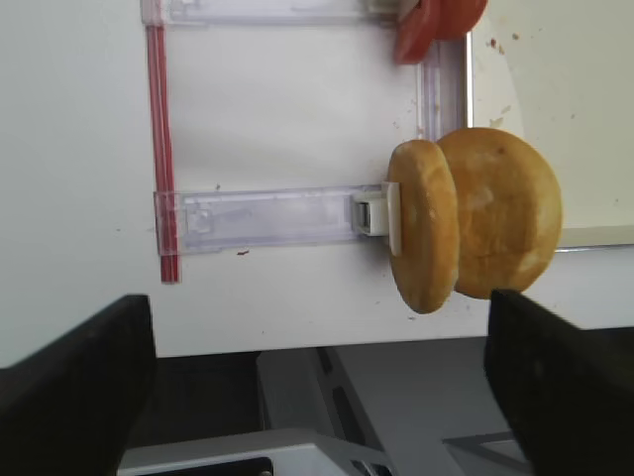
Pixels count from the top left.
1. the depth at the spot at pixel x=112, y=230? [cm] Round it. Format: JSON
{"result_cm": 29}
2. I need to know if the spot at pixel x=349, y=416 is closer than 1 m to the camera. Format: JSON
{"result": true}
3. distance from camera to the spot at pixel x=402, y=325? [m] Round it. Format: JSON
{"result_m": 0.32}
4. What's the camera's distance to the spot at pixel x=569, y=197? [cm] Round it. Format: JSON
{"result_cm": 32}
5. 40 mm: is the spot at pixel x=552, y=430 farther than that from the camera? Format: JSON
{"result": true}
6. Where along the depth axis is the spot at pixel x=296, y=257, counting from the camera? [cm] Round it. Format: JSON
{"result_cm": 31}
